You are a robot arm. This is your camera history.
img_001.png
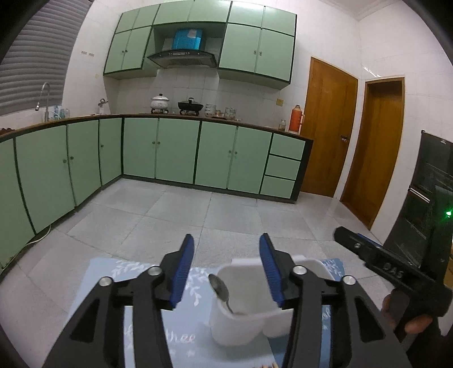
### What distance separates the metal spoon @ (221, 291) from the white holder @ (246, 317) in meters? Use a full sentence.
The metal spoon @ (221, 291) and the white holder @ (246, 317) sit about 0.04 m from each other.

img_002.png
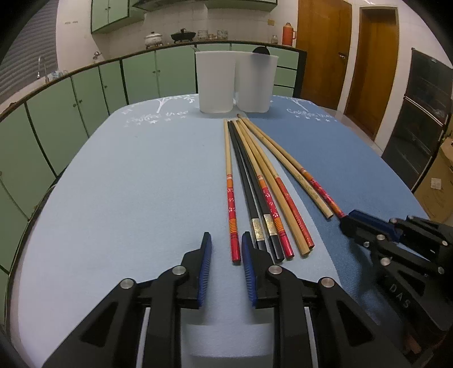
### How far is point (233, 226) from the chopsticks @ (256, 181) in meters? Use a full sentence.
A straight line from point (233, 226) to the chopsticks @ (256, 181) would be 0.06 m long.

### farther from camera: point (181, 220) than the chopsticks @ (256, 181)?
No.

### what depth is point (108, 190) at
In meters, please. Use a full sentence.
From the viewpoint of this photo, point (108, 190) is 0.16 m away.

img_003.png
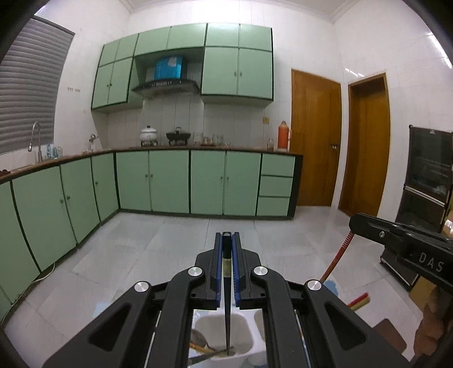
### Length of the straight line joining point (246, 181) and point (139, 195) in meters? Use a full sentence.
The segment joining point (246, 181) and point (139, 195) has a length of 1.24 m.

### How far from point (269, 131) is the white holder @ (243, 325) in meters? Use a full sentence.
Point (269, 131) lies at a distance from the white holder @ (243, 325) of about 2.30 m.

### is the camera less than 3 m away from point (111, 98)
Yes.

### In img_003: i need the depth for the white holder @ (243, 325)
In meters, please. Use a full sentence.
The distance between the lens and the white holder @ (243, 325) is 0.18 m.

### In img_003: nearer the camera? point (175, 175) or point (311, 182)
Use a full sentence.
Checking point (175, 175) against point (311, 182), the one with less depth is point (175, 175).

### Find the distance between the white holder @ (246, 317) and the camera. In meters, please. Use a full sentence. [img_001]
The z-distance from the camera to the white holder @ (246, 317) is 0.13 m.

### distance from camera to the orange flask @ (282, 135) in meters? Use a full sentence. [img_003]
Looking through the camera, the orange flask @ (282, 135) is about 1.82 m away.

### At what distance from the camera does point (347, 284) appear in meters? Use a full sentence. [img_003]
The z-distance from the camera to point (347, 284) is 0.90 m.

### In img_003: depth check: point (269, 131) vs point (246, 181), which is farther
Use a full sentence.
Of point (269, 131) and point (246, 181), the more remote from the camera is point (269, 131).

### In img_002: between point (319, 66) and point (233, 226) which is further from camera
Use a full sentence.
Between point (233, 226) and point (319, 66), the one that lies farther from the camera is point (319, 66).

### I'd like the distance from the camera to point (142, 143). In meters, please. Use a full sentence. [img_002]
The depth of point (142, 143) is 0.23 m.

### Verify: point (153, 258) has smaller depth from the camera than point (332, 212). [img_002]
Yes.

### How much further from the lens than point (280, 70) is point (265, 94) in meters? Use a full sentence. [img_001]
Relative to point (280, 70), point (265, 94) is further back by 0.51 m.

